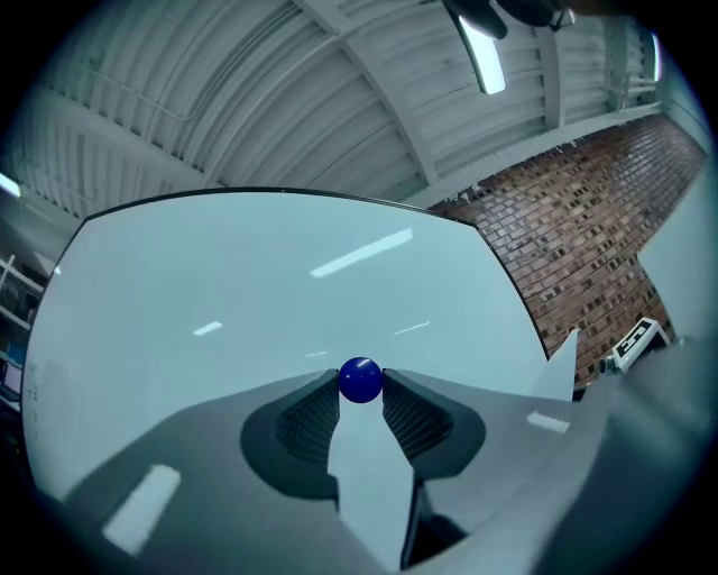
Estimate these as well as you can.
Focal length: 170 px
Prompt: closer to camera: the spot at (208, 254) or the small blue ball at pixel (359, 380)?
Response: Looking at the spot at (208, 254) and the small blue ball at pixel (359, 380), the camera sits closer to the small blue ball at pixel (359, 380).

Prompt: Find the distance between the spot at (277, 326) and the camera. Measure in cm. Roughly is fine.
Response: Relative to the camera, the spot at (277, 326) sits at a depth of 19 cm.

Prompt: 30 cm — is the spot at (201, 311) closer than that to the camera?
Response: yes

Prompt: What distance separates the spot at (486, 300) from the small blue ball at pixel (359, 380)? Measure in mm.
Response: The segment joining the spot at (486, 300) and the small blue ball at pixel (359, 380) has a length of 328 mm.

